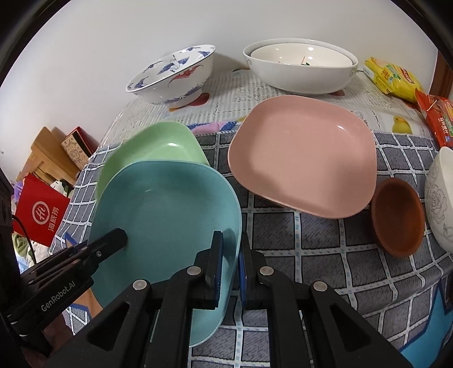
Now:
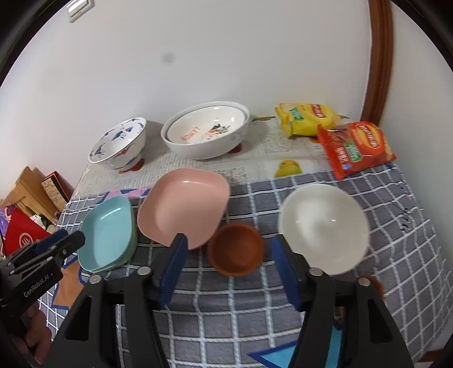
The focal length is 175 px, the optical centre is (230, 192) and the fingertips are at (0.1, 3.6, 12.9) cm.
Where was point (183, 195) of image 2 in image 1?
[297, 132]
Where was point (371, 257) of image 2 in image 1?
out of view
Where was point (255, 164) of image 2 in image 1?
[371, 112]
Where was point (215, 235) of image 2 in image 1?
[374, 195]
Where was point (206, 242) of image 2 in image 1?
[366, 205]
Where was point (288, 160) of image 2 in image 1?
[399, 117]
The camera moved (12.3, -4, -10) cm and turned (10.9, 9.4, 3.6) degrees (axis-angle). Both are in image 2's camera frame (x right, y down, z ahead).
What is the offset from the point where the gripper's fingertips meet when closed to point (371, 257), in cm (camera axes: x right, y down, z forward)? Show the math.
Same point in image 1: out of view, so can't triangulate
Estimated depth ≈ 17.6 cm
Right of the camera ≈ 20.4 cm
Down from the camera ≈ 9.3 cm
From the fingertips = (right, down, depth) - fingertips = (20.4, 9.3, 17.6) - (0.1, 3.6, 12.9) = (20.3, 5.7, 4.7) cm
Between the fingers? no
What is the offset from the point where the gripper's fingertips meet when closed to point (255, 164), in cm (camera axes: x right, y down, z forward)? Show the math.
Same point in image 1: (371, 112)
Lens distortion: too large to triangulate
Estimated depth ≈ 32.8 cm
Right of the camera ≈ 4.9 cm
Down from the camera ≈ -5.4 cm
From the fingertips = (right, down, depth) - fingertips = (4.9, -5.4, 32.8) - (0.1, 3.6, 12.9) = (4.8, -9.0, 19.9) cm
Between the fingers? no
